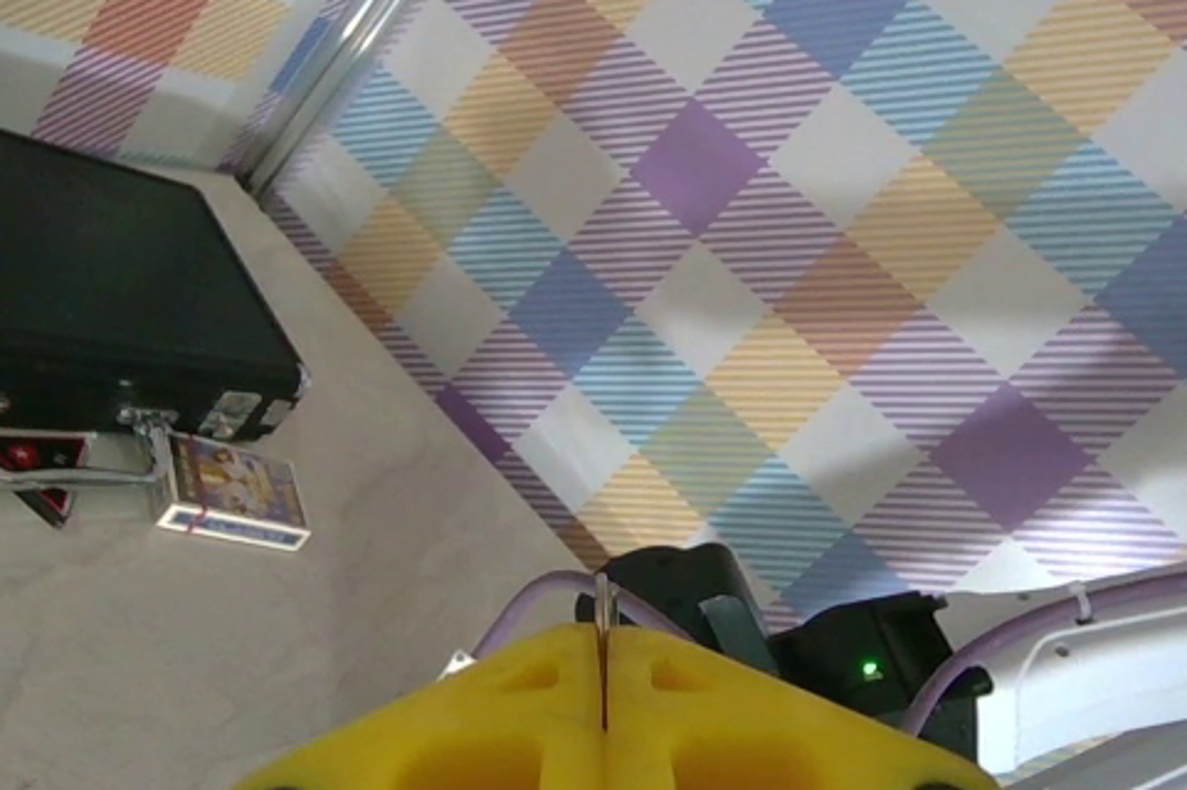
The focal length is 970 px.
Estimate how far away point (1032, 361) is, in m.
0.760
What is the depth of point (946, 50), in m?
0.770
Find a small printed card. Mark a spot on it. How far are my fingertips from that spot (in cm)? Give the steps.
Where the fingertips would meet: at (603, 683), depth ≈ 9.3 cm
Small printed card: at (228, 492), depth ≈ 55.2 cm
Forward = object depth - fingertip depth = 55.2 - 9.3 = 45.9 cm
Right of the fingertips ≈ -21.1 cm
Down from the fingertips ≈ 6.5 cm
Straight-line distance = √(forward² + right² + down²) = √(45.9² + (-21.1)² + 6.5²) = 50.9 cm
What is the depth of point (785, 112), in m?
0.818
